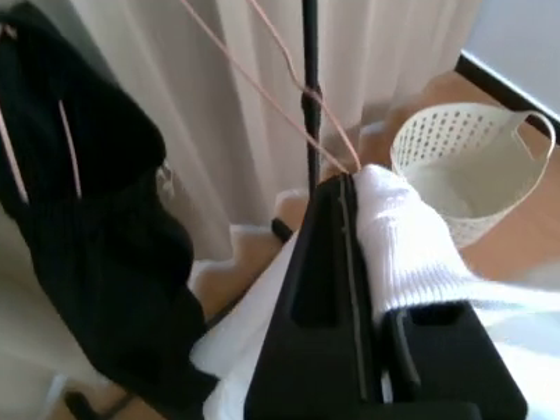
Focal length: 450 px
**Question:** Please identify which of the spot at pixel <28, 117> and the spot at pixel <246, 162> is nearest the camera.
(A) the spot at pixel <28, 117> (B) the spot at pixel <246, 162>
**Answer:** A

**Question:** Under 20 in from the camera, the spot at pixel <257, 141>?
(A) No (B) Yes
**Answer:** A

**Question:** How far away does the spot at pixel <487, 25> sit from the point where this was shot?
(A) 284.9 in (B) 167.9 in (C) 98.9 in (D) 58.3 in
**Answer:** D

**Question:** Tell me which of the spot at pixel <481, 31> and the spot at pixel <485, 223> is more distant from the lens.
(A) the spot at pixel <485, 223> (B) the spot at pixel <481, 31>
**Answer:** B

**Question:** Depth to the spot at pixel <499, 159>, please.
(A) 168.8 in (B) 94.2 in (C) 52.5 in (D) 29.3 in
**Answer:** C

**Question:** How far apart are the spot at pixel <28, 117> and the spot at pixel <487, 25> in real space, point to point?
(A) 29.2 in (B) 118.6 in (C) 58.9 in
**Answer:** C

